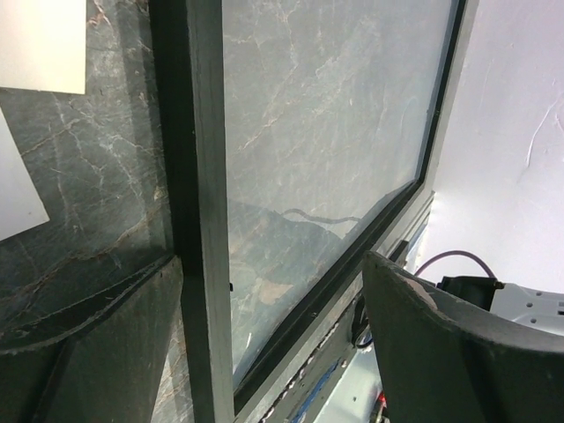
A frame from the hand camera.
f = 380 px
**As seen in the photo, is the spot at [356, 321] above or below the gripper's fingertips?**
The spot at [356, 321] appears below the gripper's fingertips in the photo.

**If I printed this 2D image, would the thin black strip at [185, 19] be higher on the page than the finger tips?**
Yes.

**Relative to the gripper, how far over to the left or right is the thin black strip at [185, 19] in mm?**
That's 23 mm left.

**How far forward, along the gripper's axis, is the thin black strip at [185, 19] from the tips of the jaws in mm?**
The thin black strip at [185, 19]: 33 mm.

